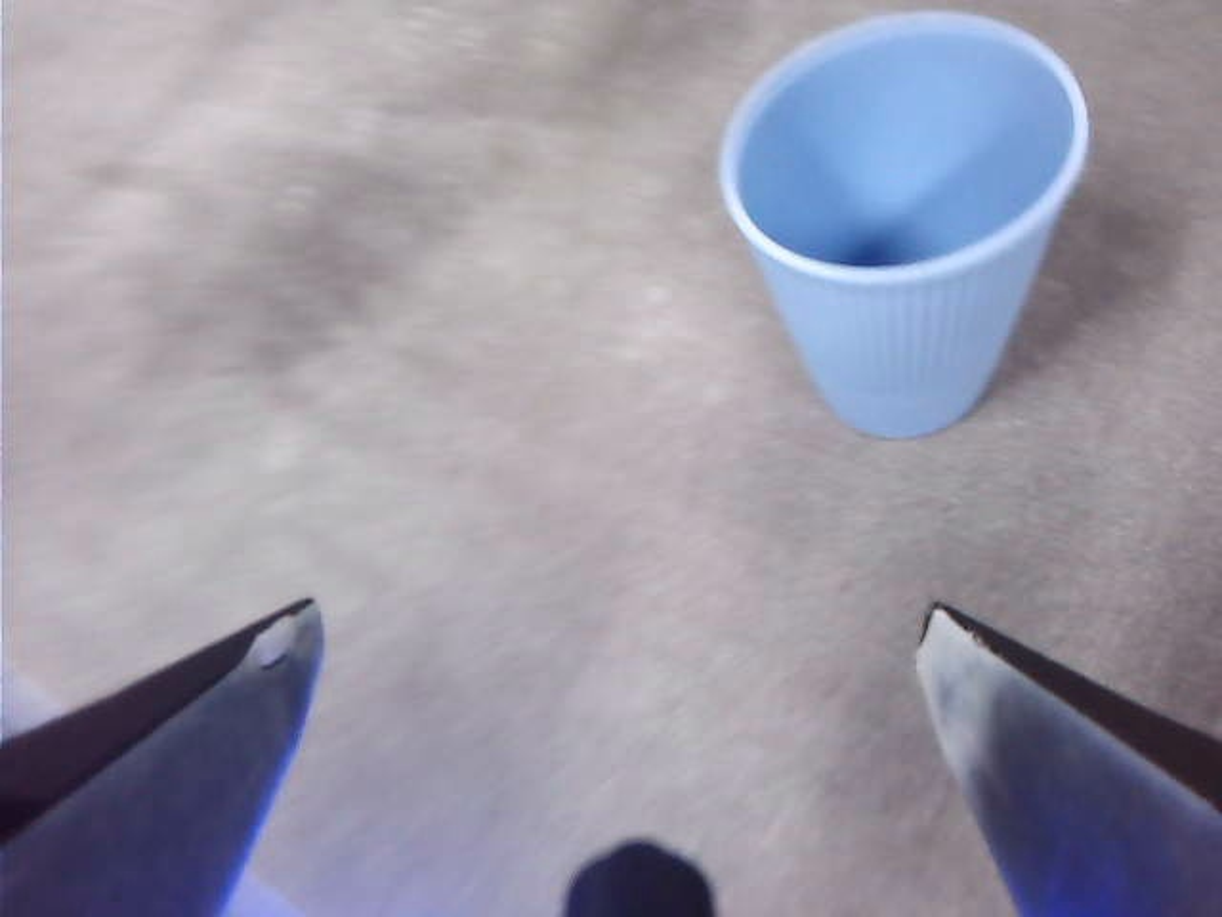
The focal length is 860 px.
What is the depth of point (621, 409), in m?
0.322
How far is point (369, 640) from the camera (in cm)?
31.0
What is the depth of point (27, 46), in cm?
59.5
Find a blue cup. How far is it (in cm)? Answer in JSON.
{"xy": [902, 161], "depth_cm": 25.5}
